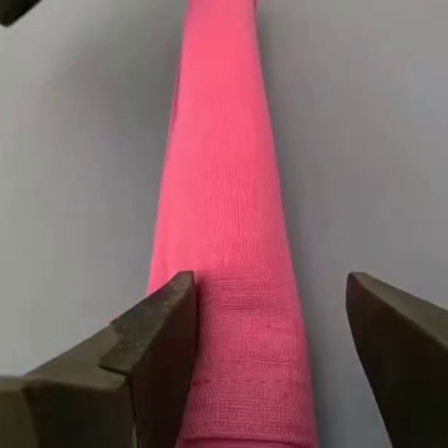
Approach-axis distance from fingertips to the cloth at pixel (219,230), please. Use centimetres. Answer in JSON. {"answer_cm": 1.8}
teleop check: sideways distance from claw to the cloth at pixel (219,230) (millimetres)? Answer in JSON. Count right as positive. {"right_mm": -15}
